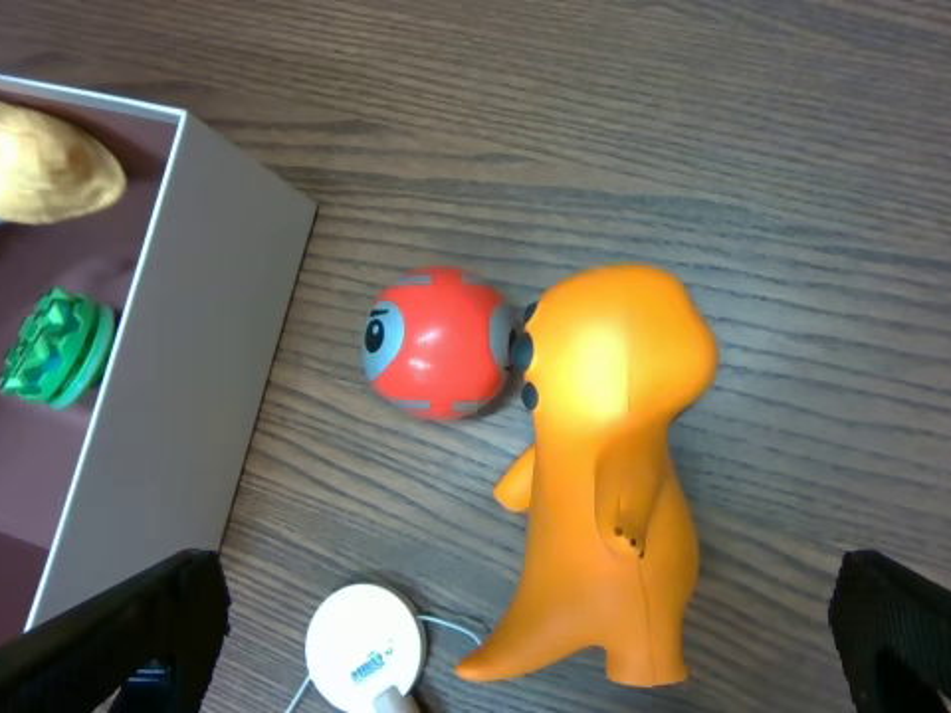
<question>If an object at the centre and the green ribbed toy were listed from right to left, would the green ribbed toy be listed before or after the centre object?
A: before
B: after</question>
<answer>B</answer>
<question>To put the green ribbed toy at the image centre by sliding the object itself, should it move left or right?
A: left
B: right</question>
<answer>B</answer>
